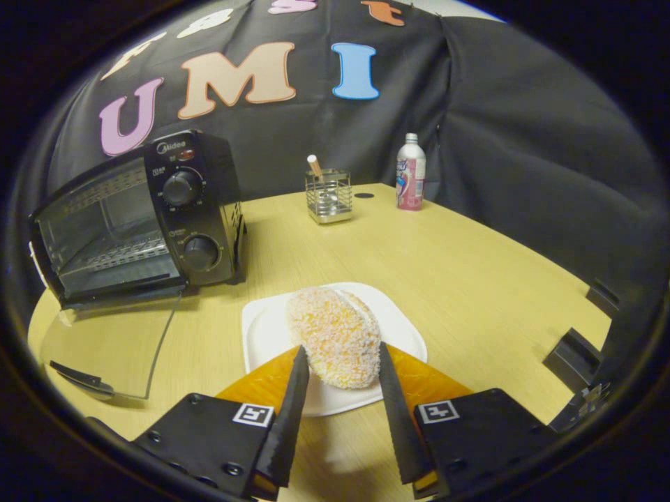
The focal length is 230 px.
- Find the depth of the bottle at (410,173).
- 43.6cm
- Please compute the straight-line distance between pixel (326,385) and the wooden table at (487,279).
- 23.5cm
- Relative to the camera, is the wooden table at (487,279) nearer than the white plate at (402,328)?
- no
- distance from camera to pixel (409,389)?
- 8.1cm
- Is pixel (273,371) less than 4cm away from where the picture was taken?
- no
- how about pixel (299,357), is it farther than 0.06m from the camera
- yes
